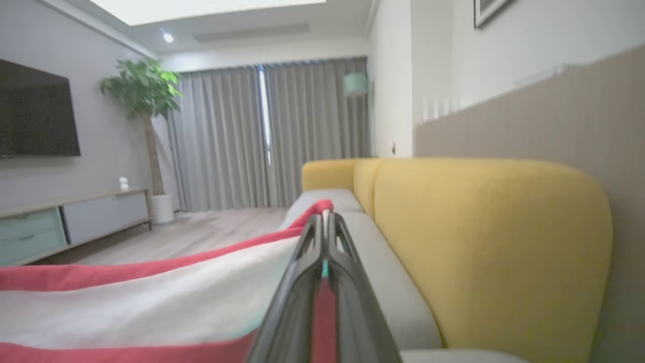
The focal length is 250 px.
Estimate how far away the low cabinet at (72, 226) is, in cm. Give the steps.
Physical size ≈ 35.1 cm
Opposite edges: (68, 201), (76, 245)
Size in the image = √((76 - 68)² + (245 - 201)²) = 45 px
Depth = focal length × physical size / size in the image = 250 × 35.1 / 45 = 195.0 cm
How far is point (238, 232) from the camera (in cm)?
249.0
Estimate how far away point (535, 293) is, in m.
0.476
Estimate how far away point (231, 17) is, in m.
2.768
